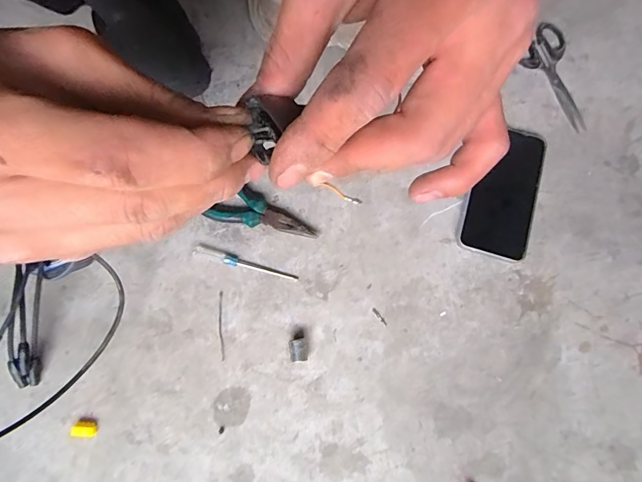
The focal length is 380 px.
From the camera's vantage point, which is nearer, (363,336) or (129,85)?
(129,85)

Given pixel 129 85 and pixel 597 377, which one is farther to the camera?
pixel 597 377

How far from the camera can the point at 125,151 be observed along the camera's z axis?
4.33 inches

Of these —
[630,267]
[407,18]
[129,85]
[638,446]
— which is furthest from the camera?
[630,267]

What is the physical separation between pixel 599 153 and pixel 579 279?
0.530ft

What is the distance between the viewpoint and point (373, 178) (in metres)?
0.47

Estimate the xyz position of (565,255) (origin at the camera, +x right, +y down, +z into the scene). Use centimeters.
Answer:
(29.1, 1.7, 44.3)

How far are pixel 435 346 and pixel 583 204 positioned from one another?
0.25 meters

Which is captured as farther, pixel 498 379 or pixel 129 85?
pixel 498 379

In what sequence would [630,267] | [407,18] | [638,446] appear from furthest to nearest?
1. [630,267]
2. [638,446]
3. [407,18]

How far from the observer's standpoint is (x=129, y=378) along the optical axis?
1.382 ft

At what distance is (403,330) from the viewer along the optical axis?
42.4 cm

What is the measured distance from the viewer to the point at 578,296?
0.43m

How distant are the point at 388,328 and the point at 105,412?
0.32 meters

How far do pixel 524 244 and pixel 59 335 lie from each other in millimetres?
536

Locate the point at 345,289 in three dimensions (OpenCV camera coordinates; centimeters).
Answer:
(2.9, 5.7, 43.7)

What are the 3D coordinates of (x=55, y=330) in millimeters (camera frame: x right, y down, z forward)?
(-297, 101, 431)

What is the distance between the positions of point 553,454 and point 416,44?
0.46 meters

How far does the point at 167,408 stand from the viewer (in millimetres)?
412

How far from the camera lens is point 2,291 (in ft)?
1.46

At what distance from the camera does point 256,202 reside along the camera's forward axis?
45.1cm

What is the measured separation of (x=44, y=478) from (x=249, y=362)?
241mm

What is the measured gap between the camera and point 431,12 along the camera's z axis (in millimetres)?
111
